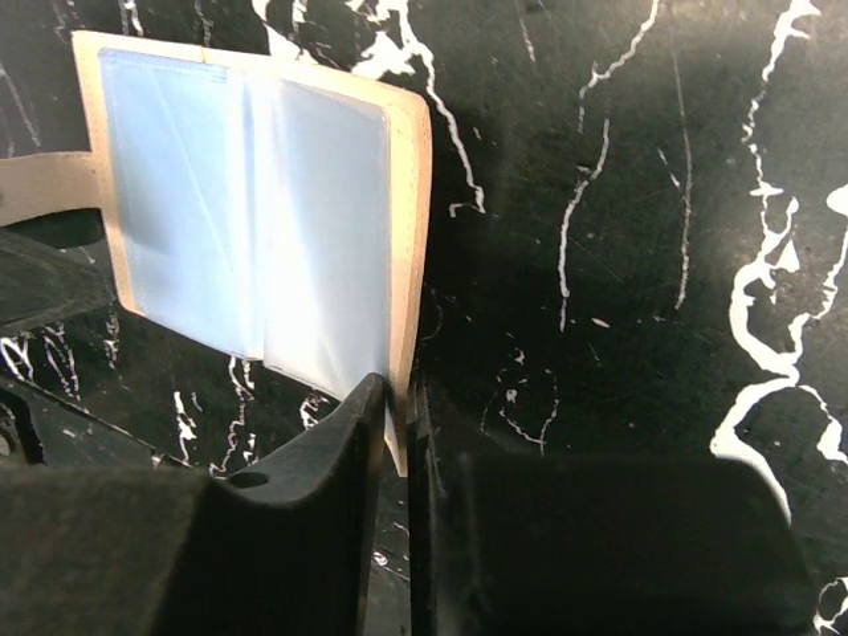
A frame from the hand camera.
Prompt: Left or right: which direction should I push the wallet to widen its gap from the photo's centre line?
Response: Left.

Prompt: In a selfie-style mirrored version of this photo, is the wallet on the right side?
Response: Yes.

